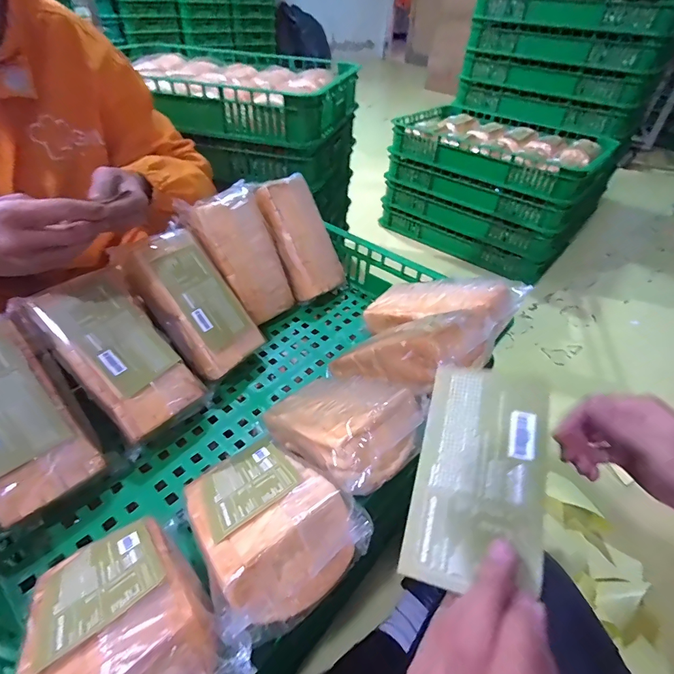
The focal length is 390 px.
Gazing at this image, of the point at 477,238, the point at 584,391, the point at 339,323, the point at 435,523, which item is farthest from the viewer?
the point at 477,238

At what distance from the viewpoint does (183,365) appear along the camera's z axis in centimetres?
45.8

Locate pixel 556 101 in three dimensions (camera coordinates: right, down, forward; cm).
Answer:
(72.9, -78.4, 128.6)

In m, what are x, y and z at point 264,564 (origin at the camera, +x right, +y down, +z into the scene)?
(-0.043, 0.134, 0.228)

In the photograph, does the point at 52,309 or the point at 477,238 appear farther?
the point at 477,238

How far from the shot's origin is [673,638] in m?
0.533

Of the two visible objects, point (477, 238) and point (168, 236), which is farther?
point (477, 238)

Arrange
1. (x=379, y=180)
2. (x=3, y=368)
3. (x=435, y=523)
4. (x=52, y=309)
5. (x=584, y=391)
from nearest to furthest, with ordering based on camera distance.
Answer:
(x=435, y=523) → (x=3, y=368) → (x=52, y=309) → (x=584, y=391) → (x=379, y=180)

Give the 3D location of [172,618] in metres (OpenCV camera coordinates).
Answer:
(-0.087, 0.148, 0.203)

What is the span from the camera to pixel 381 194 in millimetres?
1422

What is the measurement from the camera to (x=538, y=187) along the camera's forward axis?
1040mm

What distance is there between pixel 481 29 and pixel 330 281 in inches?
51.26

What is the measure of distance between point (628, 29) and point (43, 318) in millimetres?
1571

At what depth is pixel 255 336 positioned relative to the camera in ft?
1.728

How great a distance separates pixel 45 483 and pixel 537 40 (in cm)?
168.6

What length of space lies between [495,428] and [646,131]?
2.698 metres

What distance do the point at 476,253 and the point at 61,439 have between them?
4.010 feet

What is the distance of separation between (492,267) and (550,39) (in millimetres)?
740

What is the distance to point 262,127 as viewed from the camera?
73.5 centimetres

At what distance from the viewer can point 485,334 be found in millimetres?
398

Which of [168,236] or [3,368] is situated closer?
[3,368]

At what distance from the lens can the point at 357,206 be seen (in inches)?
56.07

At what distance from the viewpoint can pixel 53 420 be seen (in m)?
0.374
